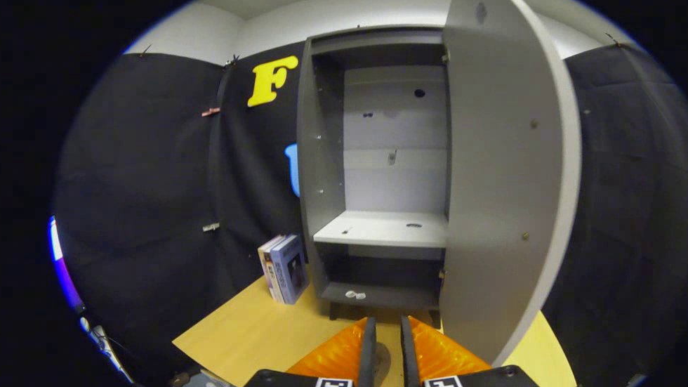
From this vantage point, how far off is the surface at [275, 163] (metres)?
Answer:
1.003 m
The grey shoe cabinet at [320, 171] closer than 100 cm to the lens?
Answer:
Yep
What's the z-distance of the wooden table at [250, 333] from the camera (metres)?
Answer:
0.546 m
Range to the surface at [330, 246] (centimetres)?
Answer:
66.7 cm
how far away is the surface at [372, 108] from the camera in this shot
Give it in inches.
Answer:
27.8 in
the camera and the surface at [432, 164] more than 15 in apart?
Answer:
Yep
